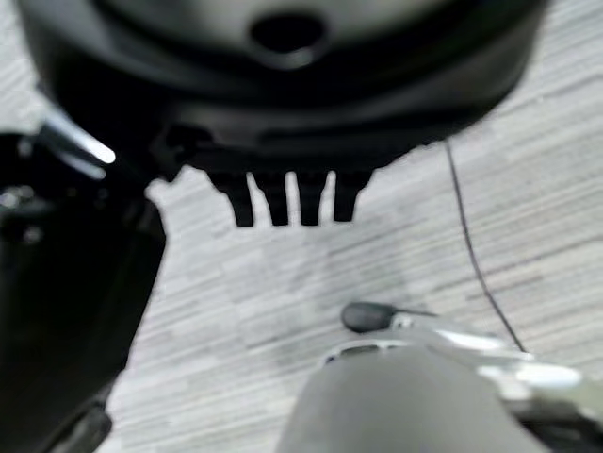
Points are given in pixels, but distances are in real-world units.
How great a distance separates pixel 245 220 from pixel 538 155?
0.64m

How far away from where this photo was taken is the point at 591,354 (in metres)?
0.51

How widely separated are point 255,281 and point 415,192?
1.324ft

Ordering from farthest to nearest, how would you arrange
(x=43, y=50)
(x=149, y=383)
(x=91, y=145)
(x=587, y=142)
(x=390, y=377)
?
(x=149, y=383) → (x=587, y=142) → (x=390, y=377) → (x=91, y=145) → (x=43, y=50)

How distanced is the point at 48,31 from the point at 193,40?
2.5 centimetres

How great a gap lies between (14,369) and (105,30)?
0.09 metres

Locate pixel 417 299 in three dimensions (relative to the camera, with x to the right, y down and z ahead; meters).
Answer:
(0.234, 0.126, 0.567)

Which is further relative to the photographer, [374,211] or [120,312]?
[374,211]

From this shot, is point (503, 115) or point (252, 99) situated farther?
point (503, 115)

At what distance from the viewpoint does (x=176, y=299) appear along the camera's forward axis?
746mm

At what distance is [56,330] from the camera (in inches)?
2.93

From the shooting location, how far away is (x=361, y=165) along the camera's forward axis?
7.6 cm

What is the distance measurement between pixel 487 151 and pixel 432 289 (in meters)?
0.29

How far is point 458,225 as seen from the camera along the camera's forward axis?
1.838 feet

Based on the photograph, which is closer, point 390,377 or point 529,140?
point 390,377

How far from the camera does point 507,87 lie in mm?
61

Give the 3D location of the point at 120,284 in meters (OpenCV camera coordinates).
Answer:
(-0.055, 0.015, 0.087)

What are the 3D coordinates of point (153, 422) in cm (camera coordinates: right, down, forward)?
(-38.9, 49.2, 75.7)

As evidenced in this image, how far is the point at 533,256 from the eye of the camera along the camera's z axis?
534 millimetres

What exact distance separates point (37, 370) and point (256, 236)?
60.4 centimetres

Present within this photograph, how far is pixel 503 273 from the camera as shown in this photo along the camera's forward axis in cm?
54.3

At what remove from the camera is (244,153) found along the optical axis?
7.2 cm

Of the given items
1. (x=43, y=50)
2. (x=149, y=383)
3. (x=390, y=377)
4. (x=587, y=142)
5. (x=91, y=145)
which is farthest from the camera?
(x=149, y=383)
